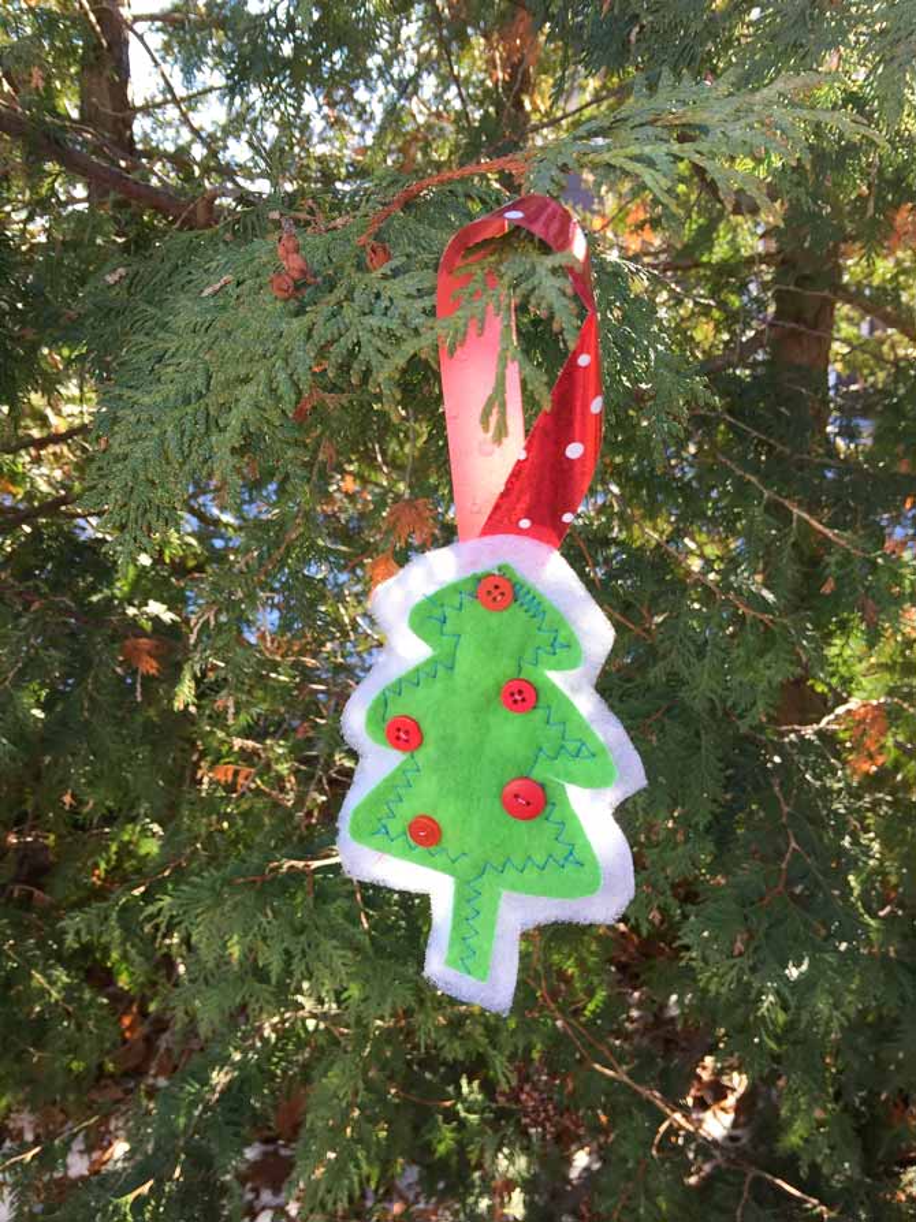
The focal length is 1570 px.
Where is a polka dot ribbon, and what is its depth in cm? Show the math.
Location: (557, 433)
Edge pixels: (516, 201), (524, 535)
Size in the image = √((524 - 516)² + (535 - 201)²) = 334 px
True size ≈ 9.2 cm
Depth = focal length × true size / size in the image = 1570 × 9.2 / 334 = 43.2 cm
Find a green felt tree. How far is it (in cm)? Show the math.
Location: (486, 757)
Edge pixels: (481, 979), (486, 577)
Size in the image = √((486 - 481)² + (979 - 577)²) = 402 px
True size ≈ 11.2 cm
Depth = focal length × true size / size in the image = 1570 × 11.2 / 402 = 43.7 cm
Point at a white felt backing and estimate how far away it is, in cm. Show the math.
Location: (584, 801)
Edge pixels: (481, 539), (506, 1010)
Size in the image = √((506 - 481)² + (1010 - 539)²) = 472 px
True size ≈ 13.1 cm
Depth = focal length × true size / size in the image = 1570 × 13.1 / 472 = 43.6 cm
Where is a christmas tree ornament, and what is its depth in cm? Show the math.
Location: (498, 671)
Edge pixels: (481, 1005), (525, 196)
Size in the image = √((525 - 481)² + (1005 - 196)²) = 810 px
True size ≈ 22.5 cm
Depth = focal length × true size / size in the image = 1570 × 22.5 / 810 = 43.6 cm
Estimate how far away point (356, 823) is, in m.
0.447
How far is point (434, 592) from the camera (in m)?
0.434
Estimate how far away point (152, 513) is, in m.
0.497
